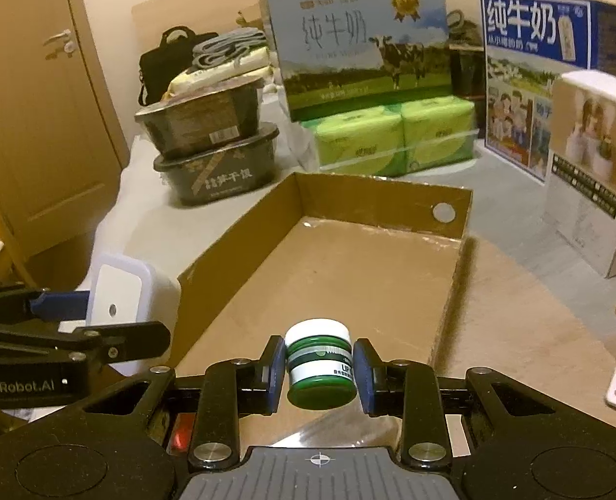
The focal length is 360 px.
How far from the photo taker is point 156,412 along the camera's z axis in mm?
71

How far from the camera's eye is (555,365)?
235 mm

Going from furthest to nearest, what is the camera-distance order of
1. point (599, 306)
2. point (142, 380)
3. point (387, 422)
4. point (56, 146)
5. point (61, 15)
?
point (56, 146) > point (61, 15) > point (599, 306) > point (387, 422) > point (142, 380)

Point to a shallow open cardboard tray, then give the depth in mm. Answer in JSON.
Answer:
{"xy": [445, 296], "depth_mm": 318}

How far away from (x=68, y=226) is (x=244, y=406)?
1.992 meters

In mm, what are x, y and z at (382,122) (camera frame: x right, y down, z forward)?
(101, -176, 477)

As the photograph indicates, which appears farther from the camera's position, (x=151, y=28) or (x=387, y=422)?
(x=151, y=28)

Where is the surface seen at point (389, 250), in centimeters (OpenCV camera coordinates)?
(8.7, 0.1, 38.8)

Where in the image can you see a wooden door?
(11, 82)

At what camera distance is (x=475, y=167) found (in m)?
0.517

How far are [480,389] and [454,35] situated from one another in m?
1.539

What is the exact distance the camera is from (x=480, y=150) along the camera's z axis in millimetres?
560

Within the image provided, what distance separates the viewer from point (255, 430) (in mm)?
245

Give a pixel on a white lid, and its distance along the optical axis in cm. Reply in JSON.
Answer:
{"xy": [318, 329], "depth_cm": 13.8}

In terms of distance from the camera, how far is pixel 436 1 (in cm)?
44.0

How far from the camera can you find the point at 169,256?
0.461 m

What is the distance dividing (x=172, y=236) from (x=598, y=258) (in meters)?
0.543

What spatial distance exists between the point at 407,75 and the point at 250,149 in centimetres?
26.7

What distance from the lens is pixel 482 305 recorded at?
0.304 m

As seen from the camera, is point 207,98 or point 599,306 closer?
point 599,306
